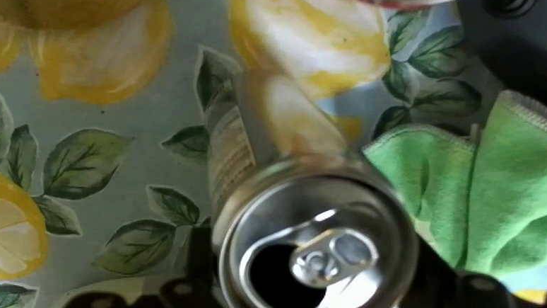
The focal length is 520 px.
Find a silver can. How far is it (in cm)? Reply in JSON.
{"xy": [314, 237], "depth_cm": 13.4}
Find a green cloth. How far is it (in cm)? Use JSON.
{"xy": [521, 202], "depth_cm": 23.5}
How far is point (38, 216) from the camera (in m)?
0.311
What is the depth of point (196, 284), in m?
0.125
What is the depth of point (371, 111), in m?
0.274
